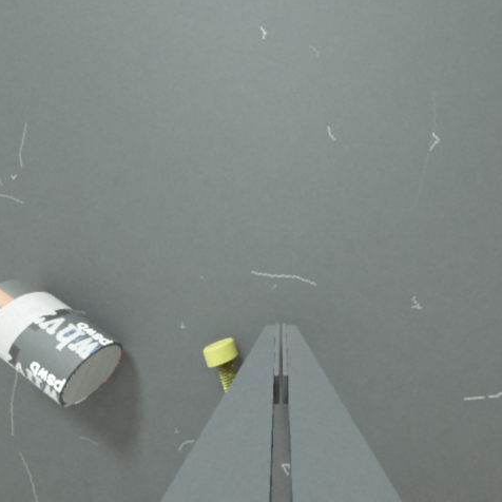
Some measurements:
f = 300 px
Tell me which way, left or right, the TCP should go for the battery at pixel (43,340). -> left
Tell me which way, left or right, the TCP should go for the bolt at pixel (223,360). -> left
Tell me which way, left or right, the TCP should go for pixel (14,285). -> left
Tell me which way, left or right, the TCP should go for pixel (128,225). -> left
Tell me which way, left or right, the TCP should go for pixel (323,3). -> right
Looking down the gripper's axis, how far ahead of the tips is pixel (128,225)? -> 3.0 centimeters
